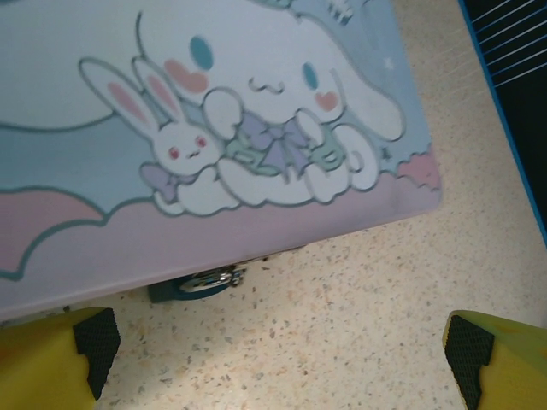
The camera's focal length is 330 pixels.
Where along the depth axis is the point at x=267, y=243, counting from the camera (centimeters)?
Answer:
approximately 7 centimeters
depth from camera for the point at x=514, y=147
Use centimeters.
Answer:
approximately 51 centimeters
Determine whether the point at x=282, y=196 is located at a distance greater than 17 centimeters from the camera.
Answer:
no
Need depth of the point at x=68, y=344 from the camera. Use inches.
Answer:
approximately 3 inches
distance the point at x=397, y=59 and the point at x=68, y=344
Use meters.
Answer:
approximately 0.14 meters
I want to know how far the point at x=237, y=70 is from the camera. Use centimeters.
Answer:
approximately 8 centimeters
